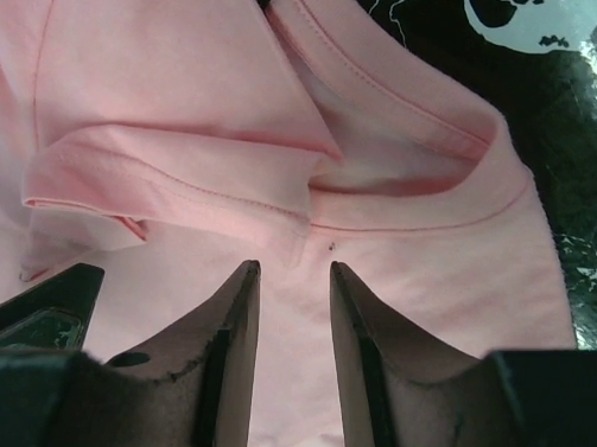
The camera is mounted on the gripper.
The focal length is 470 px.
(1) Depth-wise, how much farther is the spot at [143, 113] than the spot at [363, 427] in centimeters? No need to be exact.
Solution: Roughly 9 centimeters.
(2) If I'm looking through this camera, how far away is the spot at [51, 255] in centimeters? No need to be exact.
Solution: Roughly 22 centimeters.
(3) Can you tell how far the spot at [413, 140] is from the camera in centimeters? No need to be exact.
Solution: Roughly 14 centimeters.
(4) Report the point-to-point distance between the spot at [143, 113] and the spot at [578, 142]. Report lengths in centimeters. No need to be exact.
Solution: Roughly 14 centimeters.
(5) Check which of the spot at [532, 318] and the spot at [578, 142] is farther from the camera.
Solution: The spot at [532, 318].
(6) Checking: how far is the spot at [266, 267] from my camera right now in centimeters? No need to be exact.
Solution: Roughly 20 centimeters.
